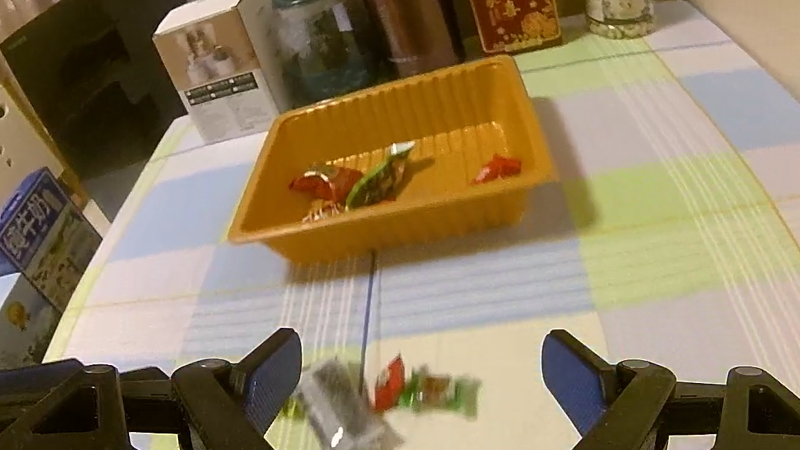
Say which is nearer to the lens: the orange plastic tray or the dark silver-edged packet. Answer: dark silver-edged packet
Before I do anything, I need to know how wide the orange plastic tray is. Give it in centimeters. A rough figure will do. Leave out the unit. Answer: 27
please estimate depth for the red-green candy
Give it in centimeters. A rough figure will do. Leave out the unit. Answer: 33
